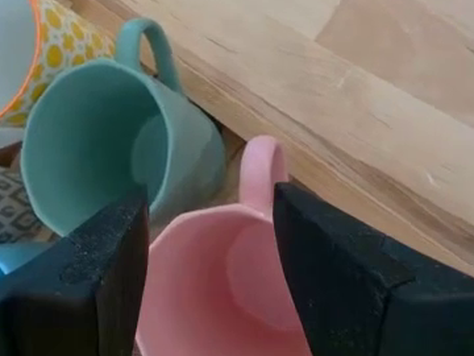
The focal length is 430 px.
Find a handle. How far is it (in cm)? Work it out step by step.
Location: (262, 161)
Opposite edges: (260, 212), (267, 135)
Span in the image = √((267 − 260)² + (212 − 135)²) = 77 px
Actual span ≈ 3.4 cm
Distance from the camera = focal length × actual span ÷ span in the image = 430 × 3.4 ÷ 77 = 19.0 cm
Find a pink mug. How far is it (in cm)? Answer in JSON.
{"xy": [219, 309], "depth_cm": 24.4}
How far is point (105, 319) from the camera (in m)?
0.065
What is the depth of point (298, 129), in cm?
26.3
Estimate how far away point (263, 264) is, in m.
0.256
